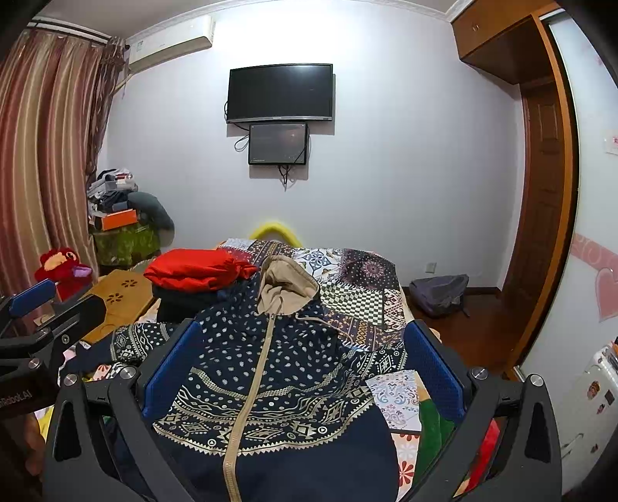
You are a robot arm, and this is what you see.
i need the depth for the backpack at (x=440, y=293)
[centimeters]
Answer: 148.6 centimeters.
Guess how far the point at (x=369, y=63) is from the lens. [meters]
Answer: 1.272 meters.
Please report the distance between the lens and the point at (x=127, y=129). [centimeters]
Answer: 144.1 centimeters.
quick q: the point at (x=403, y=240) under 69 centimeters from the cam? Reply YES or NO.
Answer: NO.
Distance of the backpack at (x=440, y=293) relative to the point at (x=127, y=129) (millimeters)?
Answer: 2874 millimeters.
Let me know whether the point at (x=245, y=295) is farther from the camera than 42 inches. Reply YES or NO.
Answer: NO.
